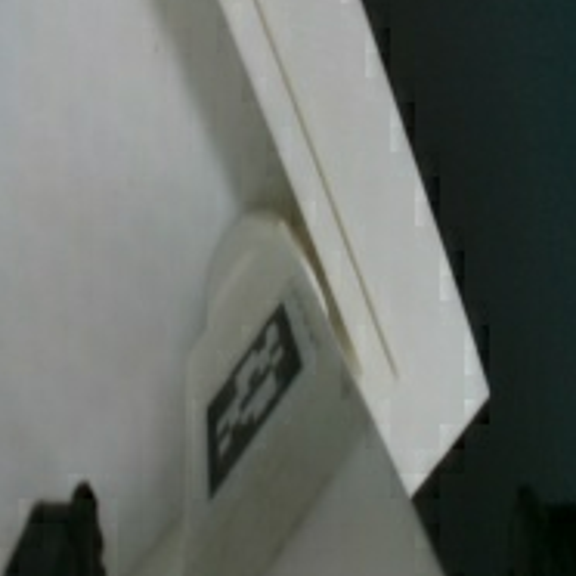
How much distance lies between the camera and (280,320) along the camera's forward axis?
9.6 centimetres

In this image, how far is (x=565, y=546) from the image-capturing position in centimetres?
7.4

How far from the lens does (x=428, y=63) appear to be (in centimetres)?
15.5

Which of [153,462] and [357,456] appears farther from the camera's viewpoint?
[153,462]

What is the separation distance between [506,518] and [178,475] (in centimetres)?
12.2

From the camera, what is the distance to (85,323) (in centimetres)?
14.9

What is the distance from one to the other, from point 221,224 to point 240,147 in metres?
0.015

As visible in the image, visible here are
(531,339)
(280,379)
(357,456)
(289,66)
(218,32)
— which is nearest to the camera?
(357,456)

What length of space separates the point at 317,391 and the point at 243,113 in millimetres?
83

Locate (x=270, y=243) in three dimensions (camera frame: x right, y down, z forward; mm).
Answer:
(-4, -6, 123)

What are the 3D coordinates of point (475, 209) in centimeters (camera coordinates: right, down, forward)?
(6.2, -1.5, 16.6)

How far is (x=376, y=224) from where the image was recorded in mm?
131

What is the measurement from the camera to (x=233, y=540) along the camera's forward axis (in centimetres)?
7.2

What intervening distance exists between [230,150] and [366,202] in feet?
0.143

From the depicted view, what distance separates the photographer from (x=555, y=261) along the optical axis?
0.174 metres

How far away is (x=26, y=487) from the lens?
15.5 centimetres

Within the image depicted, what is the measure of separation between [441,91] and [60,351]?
0.128 meters

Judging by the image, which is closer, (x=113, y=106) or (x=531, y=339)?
(x=113, y=106)

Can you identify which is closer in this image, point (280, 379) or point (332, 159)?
point (280, 379)

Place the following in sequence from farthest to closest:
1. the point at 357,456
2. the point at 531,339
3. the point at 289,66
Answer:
the point at 531,339 → the point at 289,66 → the point at 357,456

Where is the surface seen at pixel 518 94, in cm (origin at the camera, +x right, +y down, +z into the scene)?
(7.5, -3.5, 16.2)

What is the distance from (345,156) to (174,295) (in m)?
0.060

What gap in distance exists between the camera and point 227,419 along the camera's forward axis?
0.092 m
